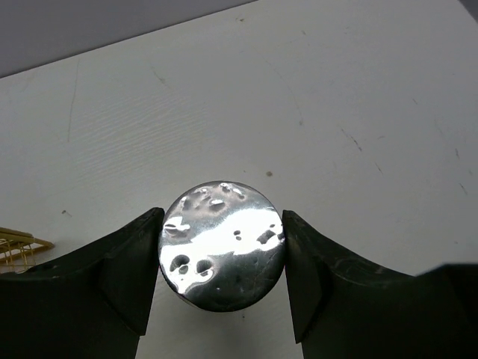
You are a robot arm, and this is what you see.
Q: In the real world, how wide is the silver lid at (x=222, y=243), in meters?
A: 0.052
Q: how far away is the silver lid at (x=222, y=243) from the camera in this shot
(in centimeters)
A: 12.1
